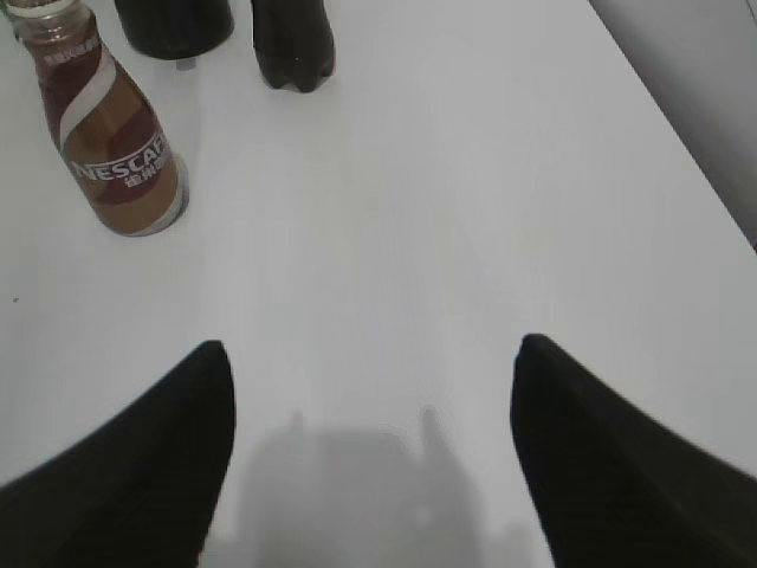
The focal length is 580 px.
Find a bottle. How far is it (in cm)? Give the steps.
Location: (107, 133)
Opposite edges: (51, 132), (137, 89)
Apparent size = √((137 − 51)² + (132 − 89)²) = 96 px
Physical size ≈ 4.8 cm
Depth = focal length × physical size ÷ apparent size = 580 × 4.8 ÷ 96 = 29.0 cm
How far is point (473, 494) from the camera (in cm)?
26.7
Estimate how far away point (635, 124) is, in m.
0.409
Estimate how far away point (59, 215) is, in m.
0.378
